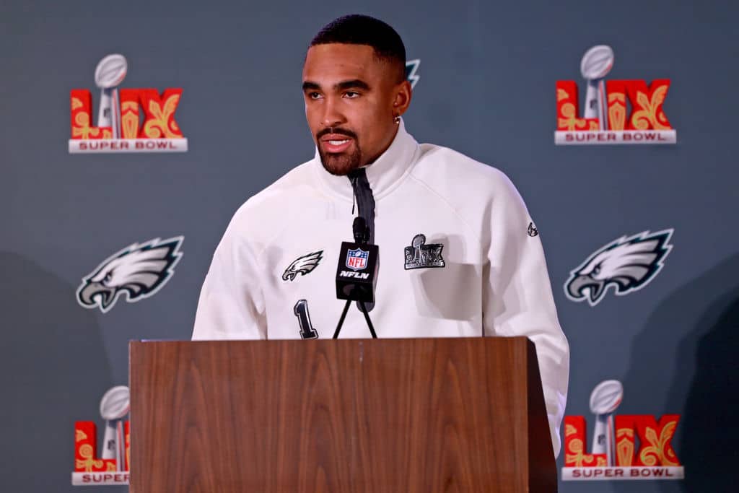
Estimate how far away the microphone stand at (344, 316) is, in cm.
799.1
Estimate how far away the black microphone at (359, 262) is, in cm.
799.0
